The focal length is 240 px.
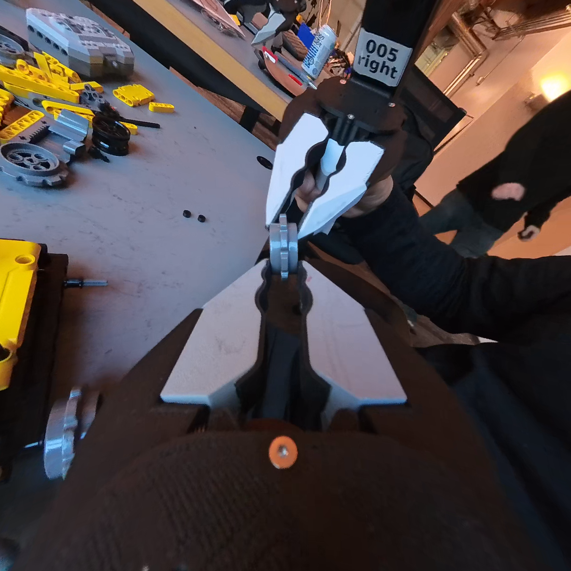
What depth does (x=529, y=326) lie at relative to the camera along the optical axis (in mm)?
236

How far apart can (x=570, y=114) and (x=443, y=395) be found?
1.247 m

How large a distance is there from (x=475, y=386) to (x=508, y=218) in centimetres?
119.0

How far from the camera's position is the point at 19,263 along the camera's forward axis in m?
0.116

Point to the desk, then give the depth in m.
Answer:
(154, 200), 0.234 m

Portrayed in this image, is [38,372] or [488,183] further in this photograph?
[488,183]

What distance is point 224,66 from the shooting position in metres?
0.408

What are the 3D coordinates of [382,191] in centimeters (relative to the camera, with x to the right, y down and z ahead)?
(10.5, -10.1, 25.8)

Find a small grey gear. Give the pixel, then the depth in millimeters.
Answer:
(283, 251), 125 millimeters

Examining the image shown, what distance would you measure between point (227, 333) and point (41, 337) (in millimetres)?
104

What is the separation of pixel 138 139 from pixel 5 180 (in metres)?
0.143

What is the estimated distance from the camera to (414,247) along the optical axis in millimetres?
321

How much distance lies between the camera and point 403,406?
0.205ft

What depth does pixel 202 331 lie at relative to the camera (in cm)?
8.4

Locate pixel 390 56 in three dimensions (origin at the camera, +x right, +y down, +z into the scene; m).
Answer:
(0.076, -0.165, 0.173)

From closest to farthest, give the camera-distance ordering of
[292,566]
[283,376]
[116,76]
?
1. [292,566]
2. [283,376]
3. [116,76]

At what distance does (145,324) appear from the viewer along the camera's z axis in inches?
6.53

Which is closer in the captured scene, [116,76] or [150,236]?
[150,236]

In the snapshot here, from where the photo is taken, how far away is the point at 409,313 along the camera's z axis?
180.9cm
